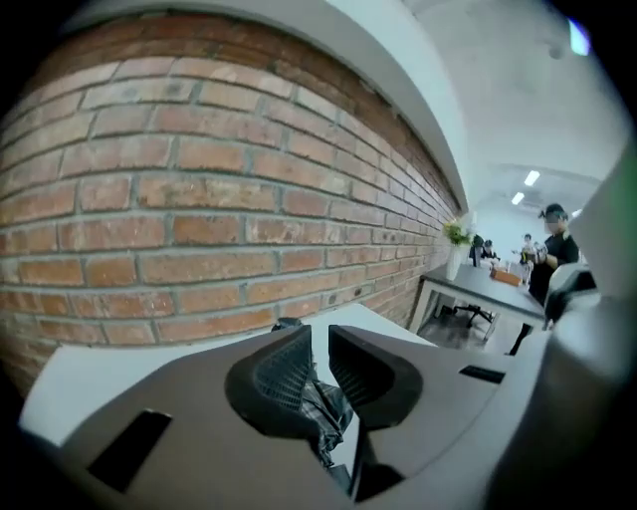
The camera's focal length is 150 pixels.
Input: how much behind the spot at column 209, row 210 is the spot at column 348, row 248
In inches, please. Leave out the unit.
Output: 8.0
